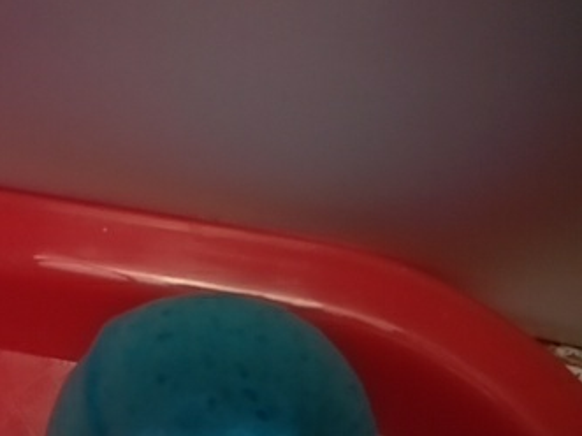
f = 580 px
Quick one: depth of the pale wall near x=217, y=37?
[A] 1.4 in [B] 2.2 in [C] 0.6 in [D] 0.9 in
[B] 2.2 in
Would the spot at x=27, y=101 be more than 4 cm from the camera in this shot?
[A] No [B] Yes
[B] Yes
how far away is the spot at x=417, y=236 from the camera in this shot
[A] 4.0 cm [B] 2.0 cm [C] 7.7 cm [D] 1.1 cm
[C] 7.7 cm
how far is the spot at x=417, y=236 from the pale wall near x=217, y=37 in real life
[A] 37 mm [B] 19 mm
[A] 37 mm
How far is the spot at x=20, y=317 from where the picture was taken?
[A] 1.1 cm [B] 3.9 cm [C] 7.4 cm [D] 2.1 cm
[C] 7.4 cm
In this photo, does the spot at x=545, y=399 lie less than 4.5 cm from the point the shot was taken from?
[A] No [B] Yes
[A] No
